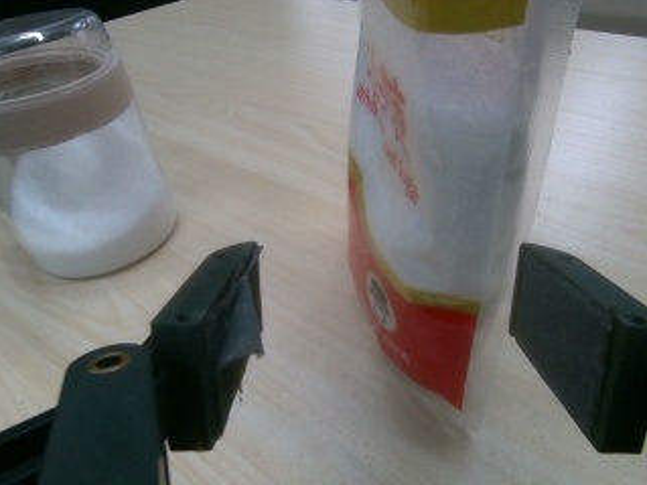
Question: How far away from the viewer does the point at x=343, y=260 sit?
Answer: 23.0 cm.

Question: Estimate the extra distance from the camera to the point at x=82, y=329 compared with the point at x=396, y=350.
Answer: 5.2 cm.

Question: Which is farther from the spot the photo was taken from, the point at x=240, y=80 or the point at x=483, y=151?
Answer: The point at x=240, y=80.

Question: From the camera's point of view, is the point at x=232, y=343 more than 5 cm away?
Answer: Yep.

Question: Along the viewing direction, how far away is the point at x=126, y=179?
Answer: 21.8 cm.

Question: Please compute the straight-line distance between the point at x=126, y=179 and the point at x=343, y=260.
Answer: 11.4 cm.

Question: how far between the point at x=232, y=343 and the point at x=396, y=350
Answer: 9.1 cm.

